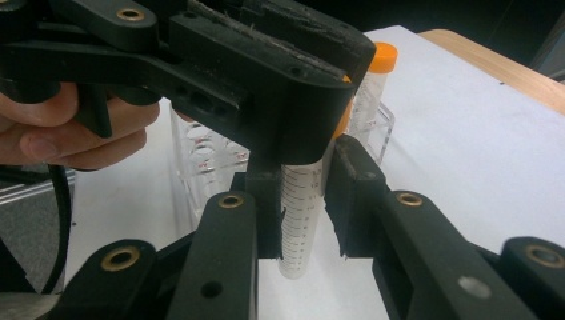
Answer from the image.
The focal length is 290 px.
**What distance is point (456, 64) from the camera at? [centimeters] Digits only.**
39.3

**Which one is deeper in the image, point (509, 218) or point (443, 122)?**
point (443, 122)

**Relative to the camera, is point (513, 214) nearer than point (376, 191)?**
no

**Give me the depth of point (311, 170). [centimeters] Digits only.**
8.6

**Can you estimate how far point (456, 64) is from point (513, 214)? [centimeters] Digits only.**
24.2

**What distance separates point (551, 40) from the camera? [centimeters] Digits only.**
113.8

**How far would I have to move to get from point (509, 218) to point (551, 40) in a straight line? [centimeters] Digits only.**
136.4

**Please determine how far apart point (376, 191) and point (311, 170) are. [centimeters] Digits only.**
2.0

